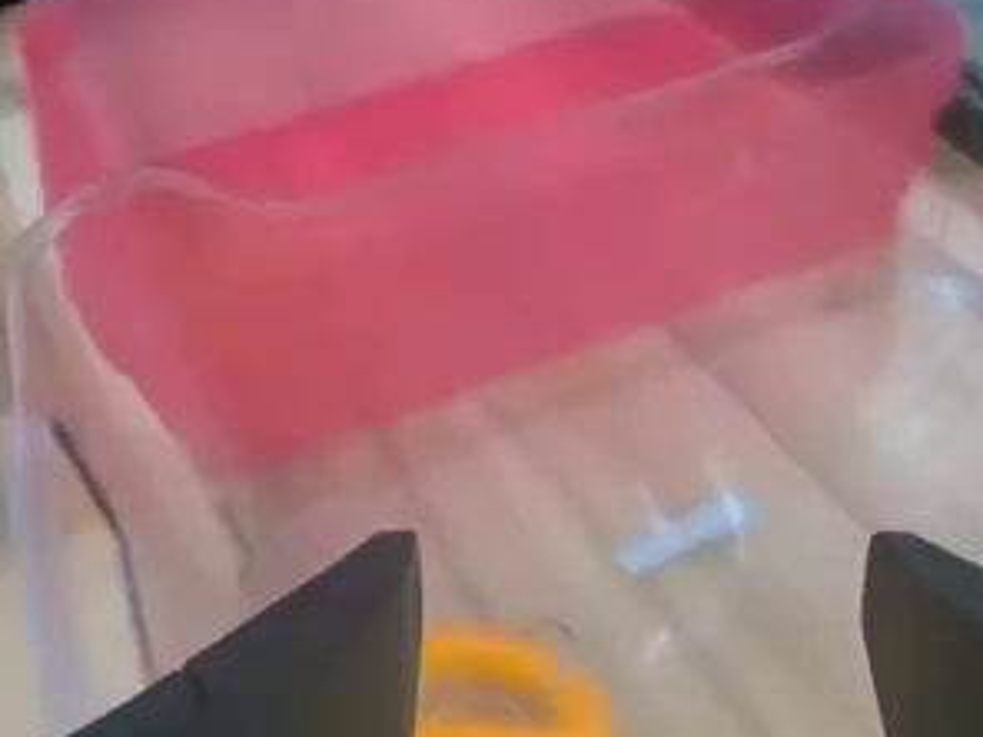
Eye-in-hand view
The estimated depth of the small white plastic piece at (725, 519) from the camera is 27.3 cm.
